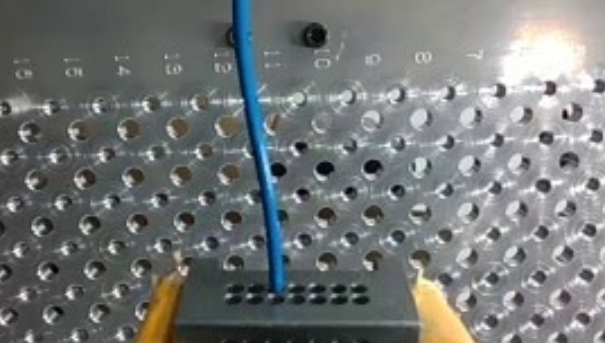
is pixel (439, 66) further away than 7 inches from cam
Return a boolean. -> true
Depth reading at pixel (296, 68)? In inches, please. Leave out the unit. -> 10.8
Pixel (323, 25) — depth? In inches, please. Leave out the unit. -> 10.7
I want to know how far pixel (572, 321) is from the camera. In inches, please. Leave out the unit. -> 11.8
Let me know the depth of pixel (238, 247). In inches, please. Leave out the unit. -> 11.4
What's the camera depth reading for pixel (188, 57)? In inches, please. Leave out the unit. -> 10.8
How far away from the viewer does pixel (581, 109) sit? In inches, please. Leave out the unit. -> 11.0
